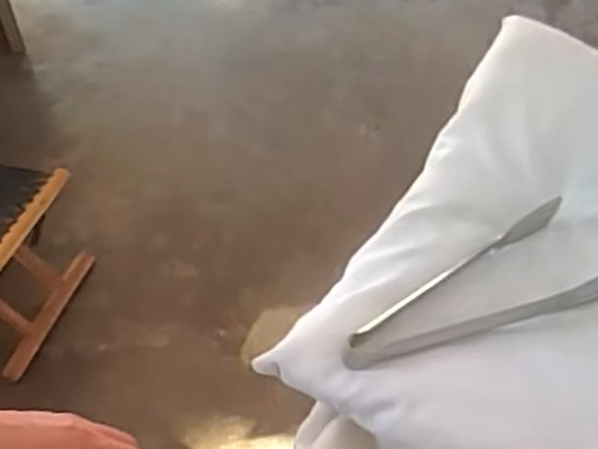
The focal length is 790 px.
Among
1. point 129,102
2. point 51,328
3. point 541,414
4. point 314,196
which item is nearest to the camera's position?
point 541,414

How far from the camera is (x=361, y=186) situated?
1.89 meters

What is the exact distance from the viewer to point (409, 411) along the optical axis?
0.55m

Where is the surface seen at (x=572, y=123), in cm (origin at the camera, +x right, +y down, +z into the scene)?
(24.4, -9.0, 70.1)

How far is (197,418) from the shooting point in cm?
156.5

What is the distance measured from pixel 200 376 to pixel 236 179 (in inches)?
21.34

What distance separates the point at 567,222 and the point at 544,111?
105mm

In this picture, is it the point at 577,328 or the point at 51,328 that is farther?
the point at 51,328

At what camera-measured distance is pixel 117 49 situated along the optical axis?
226.1 centimetres

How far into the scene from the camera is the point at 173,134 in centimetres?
207.2

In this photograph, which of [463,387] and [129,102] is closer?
[463,387]

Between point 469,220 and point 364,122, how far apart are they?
4.558 feet

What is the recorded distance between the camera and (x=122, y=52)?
224.6 centimetres

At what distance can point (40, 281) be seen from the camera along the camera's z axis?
167.2 centimetres

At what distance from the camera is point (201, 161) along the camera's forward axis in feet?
6.58

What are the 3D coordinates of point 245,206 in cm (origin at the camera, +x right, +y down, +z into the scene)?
(-12.8, -4.3, 190.4)

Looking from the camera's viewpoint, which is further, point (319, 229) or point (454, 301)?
point (319, 229)

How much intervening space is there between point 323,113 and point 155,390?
0.85m

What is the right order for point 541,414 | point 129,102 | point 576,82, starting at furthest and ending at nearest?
1. point 129,102
2. point 576,82
3. point 541,414

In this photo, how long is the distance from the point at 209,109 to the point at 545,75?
148.8cm

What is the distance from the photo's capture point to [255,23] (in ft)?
7.57

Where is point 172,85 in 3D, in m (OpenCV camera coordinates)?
(-0.349, -0.382, 2.174)

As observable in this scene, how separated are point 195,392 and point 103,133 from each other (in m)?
0.80
